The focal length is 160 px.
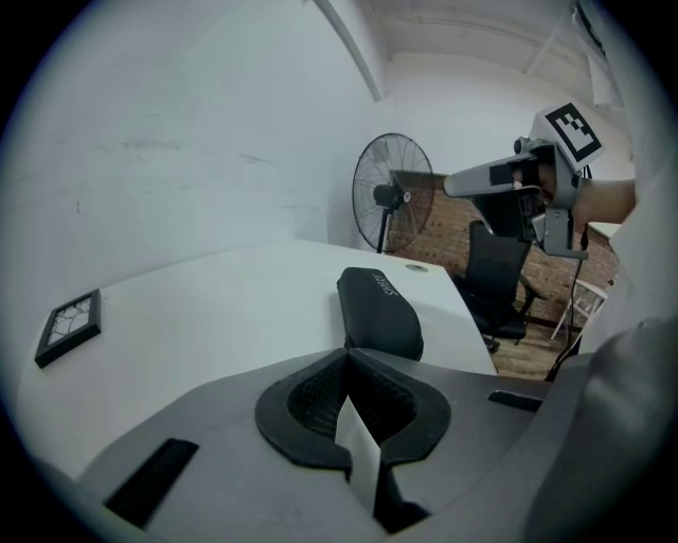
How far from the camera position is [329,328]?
186 mm

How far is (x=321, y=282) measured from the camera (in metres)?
0.298

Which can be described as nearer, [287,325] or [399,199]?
[287,325]

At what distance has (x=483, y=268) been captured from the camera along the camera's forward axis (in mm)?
1018

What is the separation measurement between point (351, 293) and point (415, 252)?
1858 mm

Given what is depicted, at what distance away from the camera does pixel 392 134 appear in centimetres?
74.5

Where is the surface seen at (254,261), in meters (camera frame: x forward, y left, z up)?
(0.359, 0.215, 0.022)

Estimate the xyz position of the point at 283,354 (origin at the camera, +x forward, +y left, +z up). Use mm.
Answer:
(141, 58, -83)

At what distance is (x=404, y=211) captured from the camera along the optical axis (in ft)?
4.004

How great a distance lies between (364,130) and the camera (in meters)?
1.121

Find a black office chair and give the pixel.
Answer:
[494, 277]

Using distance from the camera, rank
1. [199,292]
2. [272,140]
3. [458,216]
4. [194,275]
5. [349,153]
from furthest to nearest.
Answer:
[458,216]
[349,153]
[272,140]
[194,275]
[199,292]

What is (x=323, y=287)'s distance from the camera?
27.9 cm

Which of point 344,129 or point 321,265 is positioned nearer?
point 321,265

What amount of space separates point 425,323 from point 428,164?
125.9 cm

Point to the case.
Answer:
[378, 313]

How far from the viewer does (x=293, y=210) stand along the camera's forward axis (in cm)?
64.3

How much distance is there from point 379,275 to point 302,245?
0.408 metres

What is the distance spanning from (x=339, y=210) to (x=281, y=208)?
528 mm
